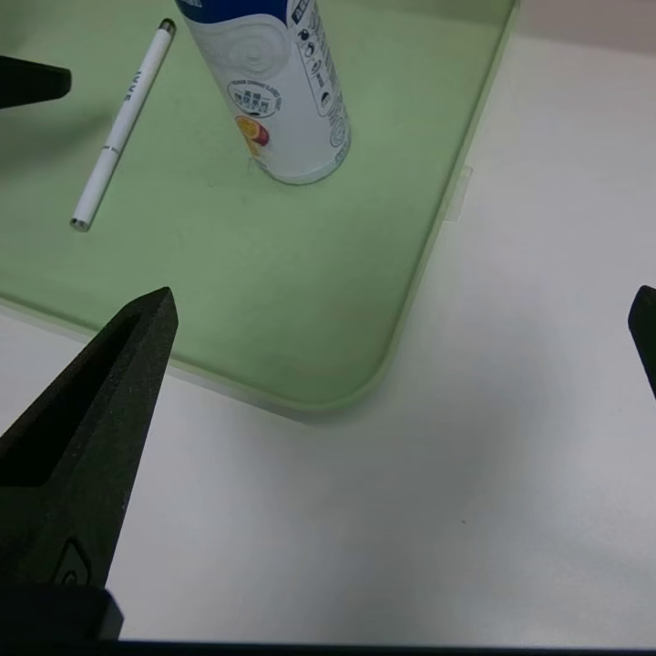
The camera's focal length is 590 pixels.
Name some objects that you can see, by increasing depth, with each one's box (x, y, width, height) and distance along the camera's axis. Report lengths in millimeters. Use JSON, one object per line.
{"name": "white can", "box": [176, 0, 176, 184], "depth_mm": 218}
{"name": "white pen", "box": [70, 19, 106, 212], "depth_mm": 311}

